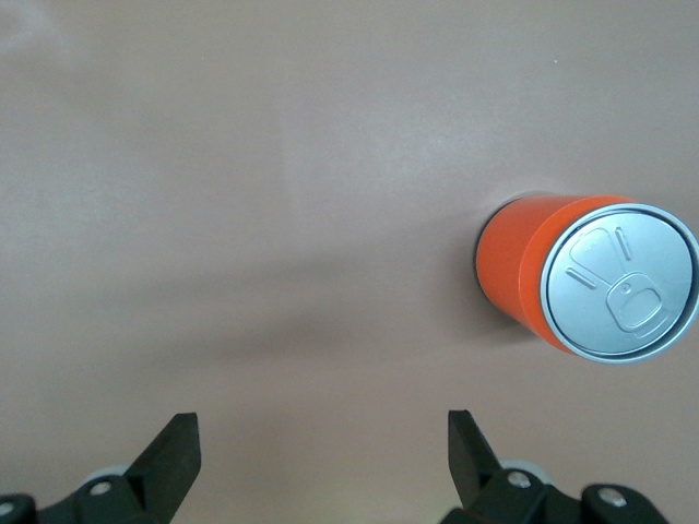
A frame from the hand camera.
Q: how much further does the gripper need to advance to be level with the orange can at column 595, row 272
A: 26.2 centimeters more.
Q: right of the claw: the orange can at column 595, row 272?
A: yes
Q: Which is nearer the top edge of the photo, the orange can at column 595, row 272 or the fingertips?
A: The orange can at column 595, row 272 is closer to the top edge than the fingertips.
